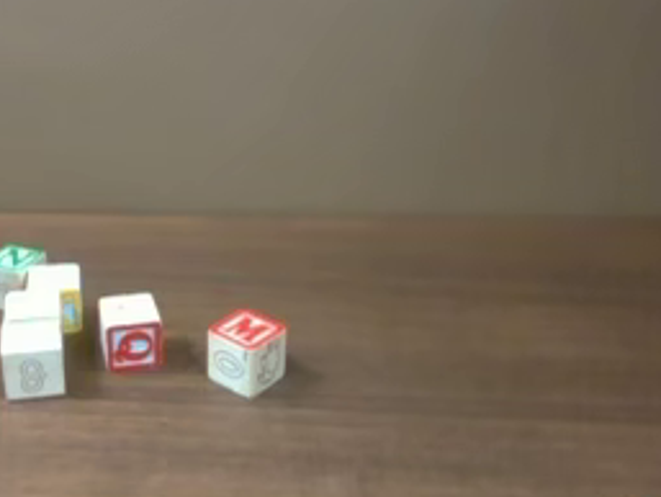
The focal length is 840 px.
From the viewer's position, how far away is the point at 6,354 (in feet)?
1.29

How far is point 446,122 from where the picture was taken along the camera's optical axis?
2.035ft

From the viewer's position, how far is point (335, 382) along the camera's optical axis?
0.44 meters

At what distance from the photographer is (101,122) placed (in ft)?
1.93

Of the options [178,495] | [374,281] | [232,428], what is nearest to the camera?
[178,495]

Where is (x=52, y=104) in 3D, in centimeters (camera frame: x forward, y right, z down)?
(57.6, -20.0, -10.4)

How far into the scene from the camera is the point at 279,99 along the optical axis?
0.60 metres

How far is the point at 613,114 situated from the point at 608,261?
112mm

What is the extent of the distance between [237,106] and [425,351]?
231 mm

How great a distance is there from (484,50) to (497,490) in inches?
12.94

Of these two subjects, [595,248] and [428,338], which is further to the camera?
[595,248]

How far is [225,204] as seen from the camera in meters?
0.63

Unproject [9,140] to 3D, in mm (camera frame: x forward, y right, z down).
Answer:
(584, -236, -79)

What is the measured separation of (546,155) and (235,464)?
14.60 inches

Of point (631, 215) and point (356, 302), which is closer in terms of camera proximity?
point (356, 302)

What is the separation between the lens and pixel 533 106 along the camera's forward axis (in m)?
0.62

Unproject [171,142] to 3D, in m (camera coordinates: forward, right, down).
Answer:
(0.601, -0.118, -0.077)

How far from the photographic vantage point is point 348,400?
429 millimetres

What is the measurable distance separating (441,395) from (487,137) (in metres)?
0.25

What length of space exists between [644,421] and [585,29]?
0.944 feet

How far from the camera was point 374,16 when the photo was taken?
578mm

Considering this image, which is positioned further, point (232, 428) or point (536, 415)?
point (536, 415)

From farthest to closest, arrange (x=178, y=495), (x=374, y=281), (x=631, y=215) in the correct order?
(x=631, y=215) > (x=374, y=281) > (x=178, y=495)
